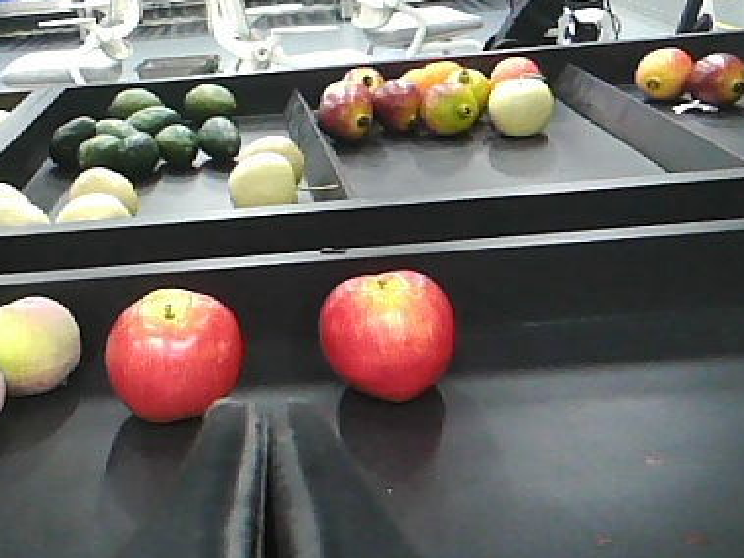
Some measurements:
Test: the round red apple located at (177,344) width greater than 60 millimeters? Reply YES or NO.
=> YES.
How far does the camera sit from the round red apple located at (177,344)?
=> 672 millimeters.
